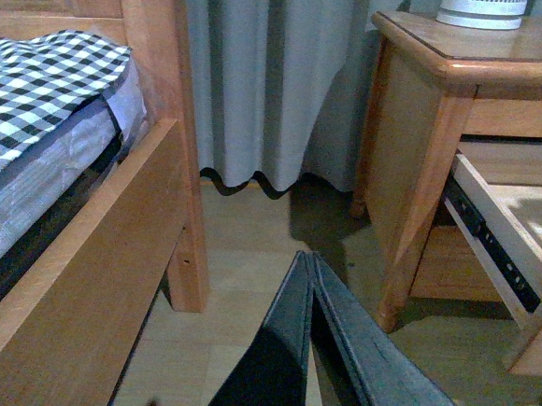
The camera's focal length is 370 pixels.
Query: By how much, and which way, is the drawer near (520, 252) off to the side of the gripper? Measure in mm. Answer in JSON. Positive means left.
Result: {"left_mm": -211}
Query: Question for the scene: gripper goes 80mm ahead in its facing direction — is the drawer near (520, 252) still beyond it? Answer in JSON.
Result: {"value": true}
